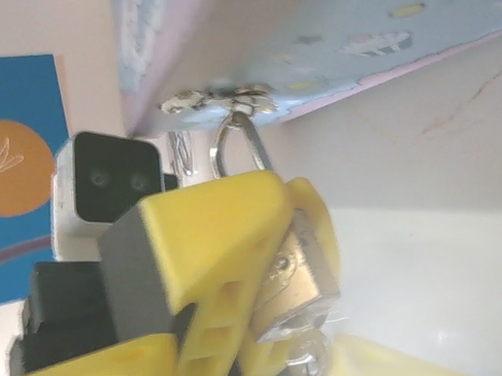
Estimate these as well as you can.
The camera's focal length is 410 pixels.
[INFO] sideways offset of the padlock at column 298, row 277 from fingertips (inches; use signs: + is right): +0.4
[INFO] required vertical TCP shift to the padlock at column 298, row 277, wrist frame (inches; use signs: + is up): +0.6
